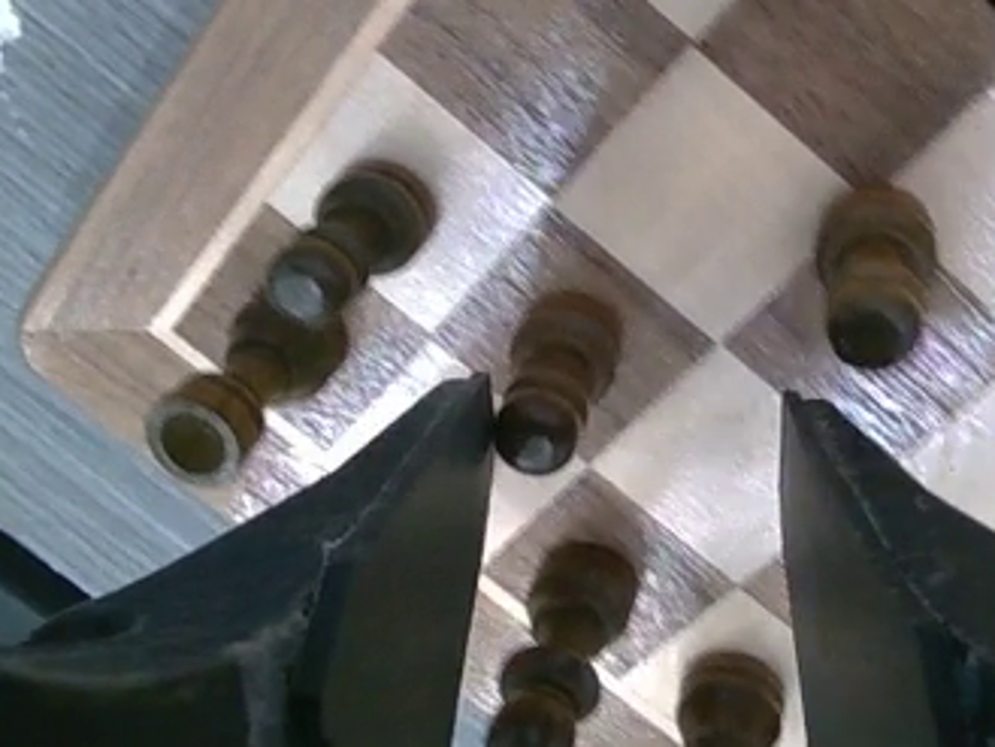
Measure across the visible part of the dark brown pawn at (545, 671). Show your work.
Actual size ≈ 1.3 cm
Opposite edges: (510, 659), (601, 691)
Size in the image = √((601 - 510)² + (691 - 659)²) = 96 px
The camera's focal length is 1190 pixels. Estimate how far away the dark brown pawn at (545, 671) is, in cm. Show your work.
Depth = focal length · actual size / size in the image = 1190 · 1.3 / 96 = 16.1 cm
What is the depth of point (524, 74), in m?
0.154
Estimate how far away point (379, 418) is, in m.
0.183
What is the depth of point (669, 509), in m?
0.180
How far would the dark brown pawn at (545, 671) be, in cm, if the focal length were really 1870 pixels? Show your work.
Depth = focal length · actual size / size in the image = 1870 · 1.3 / 96 = 25.3 cm
